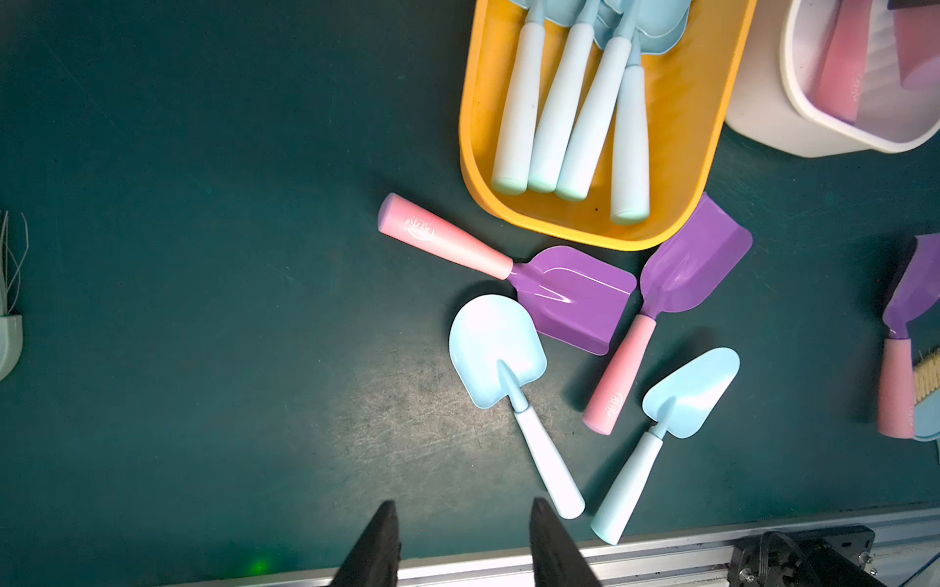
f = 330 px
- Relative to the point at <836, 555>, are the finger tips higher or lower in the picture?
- higher
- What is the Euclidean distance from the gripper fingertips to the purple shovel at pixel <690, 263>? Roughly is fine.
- ~29 cm
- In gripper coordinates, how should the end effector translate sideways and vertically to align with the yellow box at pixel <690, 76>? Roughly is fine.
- right: 15 cm, up: 12 cm
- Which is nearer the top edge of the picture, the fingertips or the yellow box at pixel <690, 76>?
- the yellow box at pixel <690, 76>
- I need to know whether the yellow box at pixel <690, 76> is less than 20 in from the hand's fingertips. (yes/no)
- yes
